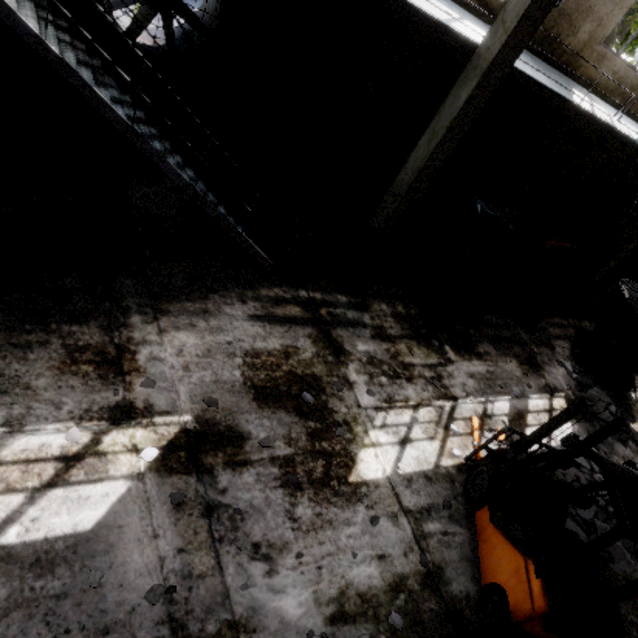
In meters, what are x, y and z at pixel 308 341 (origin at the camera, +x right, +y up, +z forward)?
(-0.14, -0.42, 8.11)

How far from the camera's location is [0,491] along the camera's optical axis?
4.69 metres

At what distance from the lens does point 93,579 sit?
14.6 feet

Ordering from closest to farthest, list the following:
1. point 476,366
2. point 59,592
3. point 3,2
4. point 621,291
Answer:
point 59,592, point 3,2, point 476,366, point 621,291

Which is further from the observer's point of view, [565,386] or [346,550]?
[565,386]

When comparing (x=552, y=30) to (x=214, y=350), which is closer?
(x=214, y=350)

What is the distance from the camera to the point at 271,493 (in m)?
5.87

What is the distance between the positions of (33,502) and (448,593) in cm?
490

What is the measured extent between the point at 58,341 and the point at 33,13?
327cm

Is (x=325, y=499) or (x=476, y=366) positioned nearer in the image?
(x=325, y=499)

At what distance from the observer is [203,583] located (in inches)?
190

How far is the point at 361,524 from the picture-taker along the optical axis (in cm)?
610

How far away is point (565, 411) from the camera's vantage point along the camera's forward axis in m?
6.48

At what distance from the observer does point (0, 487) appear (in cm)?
472

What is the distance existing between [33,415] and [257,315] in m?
3.51

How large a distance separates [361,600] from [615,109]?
15.6 meters

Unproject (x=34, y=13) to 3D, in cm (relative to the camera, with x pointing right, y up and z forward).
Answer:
(-272, 289, 550)

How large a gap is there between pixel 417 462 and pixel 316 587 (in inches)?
106

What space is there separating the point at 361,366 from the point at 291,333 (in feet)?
4.23

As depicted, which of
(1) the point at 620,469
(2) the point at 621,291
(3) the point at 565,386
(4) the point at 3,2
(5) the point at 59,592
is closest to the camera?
(5) the point at 59,592

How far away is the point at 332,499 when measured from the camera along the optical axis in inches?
243

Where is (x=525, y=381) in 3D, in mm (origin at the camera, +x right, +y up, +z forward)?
(4507, -1399, 10376)

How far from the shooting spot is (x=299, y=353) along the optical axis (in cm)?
781
